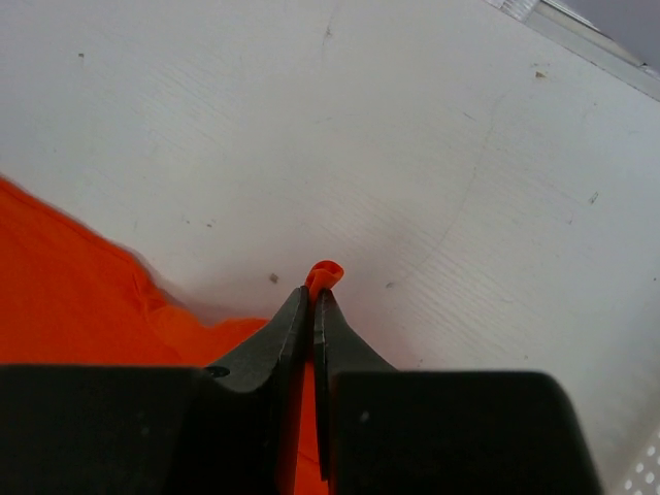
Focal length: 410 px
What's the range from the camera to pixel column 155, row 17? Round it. 11 inches.
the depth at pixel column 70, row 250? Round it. 11 inches.
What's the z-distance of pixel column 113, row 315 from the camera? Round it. 11 inches.
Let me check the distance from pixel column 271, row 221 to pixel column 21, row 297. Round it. 7 inches.
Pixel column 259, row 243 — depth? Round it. 10 inches.
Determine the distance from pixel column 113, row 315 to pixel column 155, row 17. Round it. 8 inches.
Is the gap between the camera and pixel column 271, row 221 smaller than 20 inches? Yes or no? Yes.
